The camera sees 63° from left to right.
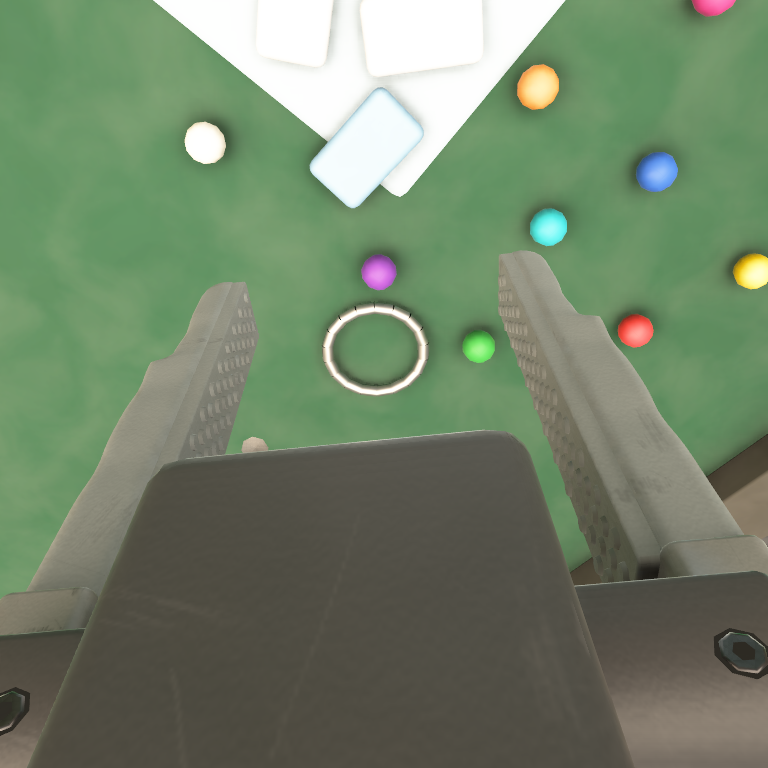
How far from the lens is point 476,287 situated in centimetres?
33.5

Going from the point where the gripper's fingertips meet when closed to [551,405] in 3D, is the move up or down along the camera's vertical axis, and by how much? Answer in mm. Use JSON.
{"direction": "down", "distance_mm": 27}

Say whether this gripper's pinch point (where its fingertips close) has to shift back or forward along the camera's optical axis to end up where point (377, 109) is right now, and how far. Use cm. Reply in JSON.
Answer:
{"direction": "forward", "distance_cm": 10.8}

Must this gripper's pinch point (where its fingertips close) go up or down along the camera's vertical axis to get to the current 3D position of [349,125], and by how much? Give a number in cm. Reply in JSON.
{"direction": "up", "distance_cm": 9.1}

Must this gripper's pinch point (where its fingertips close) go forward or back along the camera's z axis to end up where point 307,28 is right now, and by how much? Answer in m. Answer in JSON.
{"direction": "forward", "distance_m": 0.090}

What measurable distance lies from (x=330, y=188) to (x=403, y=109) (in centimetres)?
4.8

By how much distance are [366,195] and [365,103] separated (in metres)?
0.04

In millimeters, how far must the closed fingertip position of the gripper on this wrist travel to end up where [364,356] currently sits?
191

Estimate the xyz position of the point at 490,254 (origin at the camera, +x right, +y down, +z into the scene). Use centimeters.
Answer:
(5.5, -6.7, 32.5)

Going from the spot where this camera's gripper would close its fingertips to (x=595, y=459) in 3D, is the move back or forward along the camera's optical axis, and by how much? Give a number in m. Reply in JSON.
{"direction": "back", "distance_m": 0.073}

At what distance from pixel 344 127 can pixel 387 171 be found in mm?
27

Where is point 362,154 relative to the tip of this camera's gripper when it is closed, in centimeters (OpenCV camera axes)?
(-0.7, -8.1, 11.8)

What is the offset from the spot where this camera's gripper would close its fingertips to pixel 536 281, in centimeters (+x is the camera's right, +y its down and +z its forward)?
(3.7, 0.0, -2.3)

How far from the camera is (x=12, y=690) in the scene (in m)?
0.06

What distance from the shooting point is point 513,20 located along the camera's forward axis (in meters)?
0.27

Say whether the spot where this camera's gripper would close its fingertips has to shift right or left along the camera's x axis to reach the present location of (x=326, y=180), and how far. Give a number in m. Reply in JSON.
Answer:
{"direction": "left", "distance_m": 0.024}

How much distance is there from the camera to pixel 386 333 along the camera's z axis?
0.35 metres

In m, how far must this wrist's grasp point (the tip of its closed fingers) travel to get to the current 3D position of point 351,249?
0.16

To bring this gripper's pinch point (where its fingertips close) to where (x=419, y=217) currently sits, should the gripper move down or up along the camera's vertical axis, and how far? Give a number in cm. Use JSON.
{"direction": "up", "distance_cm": 6.0}

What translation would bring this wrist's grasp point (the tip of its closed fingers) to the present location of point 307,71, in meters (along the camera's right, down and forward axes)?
(-0.031, -0.113, 0.107)
